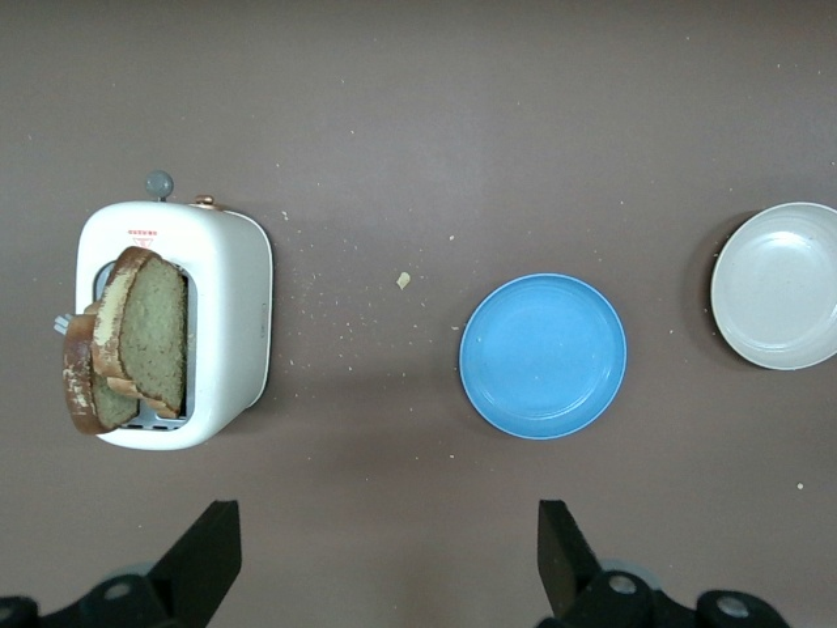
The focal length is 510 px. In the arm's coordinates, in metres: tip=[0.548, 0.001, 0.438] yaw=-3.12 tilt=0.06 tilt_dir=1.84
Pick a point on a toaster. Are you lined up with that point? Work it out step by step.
Toaster: at (233, 321)
Going straight down, the gripper lands at: (408, 315)
Offset right in the image ~ -0.162 m
Offset up in the image ~ 0.016 m
Image right, in the arm's axes = (cos(yaw), sin(yaw)) = (cos(-3.12), sin(-3.12)) = (-1.000, -0.022)
Image up, in the arm's axes = (-sin(yaw), cos(yaw)) = (0.022, -1.000)
Move = offset right * image right + offset up * image up = -0.162 * (-1.000, -0.022) + 0.016 * (0.022, -1.000) = (0.162, -0.012) m
Target = tip + move = (0.548, 0.001) + (0.162, -0.012) = (0.710, -0.011) m
Distance to move = sqrt(0.162**2 + (-0.012)**2) = 0.162 m
Lined up (within 0.02 m)? 0.162 >= 0.02, so no
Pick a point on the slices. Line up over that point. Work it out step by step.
Slices: at (132, 344)
Going straight down, the gripper lands at: (408, 315)
Offset right in the image ~ -0.198 m
Offset up in the image ~ 0.016 m, ignoring height (the point only appears below the landing spot because of the viewpoint)
Image right, in the arm's axes = (cos(yaw), sin(yaw)) = (cos(-3.12), sin(-3.12)) = (-1.000, -0.022)
Image up, in the arm's axes = (-sin(yaw), cos(yaw)) = (0.022, -1.000)
Move = offset right * image right + offset up * image up = -0.198 * (-1.000, -0.022) + 0.016 * (0.022, -1.000) = (0.198, -0.012) m
Target = tip + move = (0.548, 0.001) + (0.198, -0.012) = (0.746, -0.011) m
Distance to move = sqrt(0.198**2 + (-0.012)**2) = 0.198 m
Already lined up (within 0.02 m)? 0.198 >= 0.02, so no
